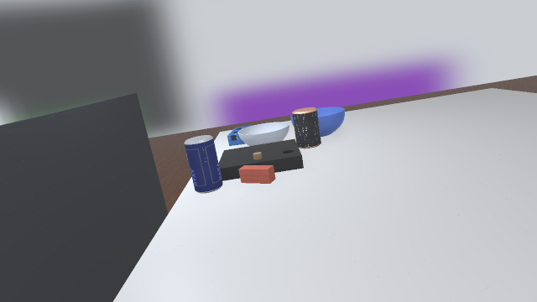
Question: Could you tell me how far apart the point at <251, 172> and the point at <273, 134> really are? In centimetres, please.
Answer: 26.8 cm

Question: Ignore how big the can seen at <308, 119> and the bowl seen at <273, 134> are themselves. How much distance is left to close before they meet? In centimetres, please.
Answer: 3.3 cm

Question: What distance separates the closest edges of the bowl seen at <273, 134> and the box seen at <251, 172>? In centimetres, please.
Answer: 21.8 cm

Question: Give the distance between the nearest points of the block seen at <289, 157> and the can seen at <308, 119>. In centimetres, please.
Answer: 1.1 cm

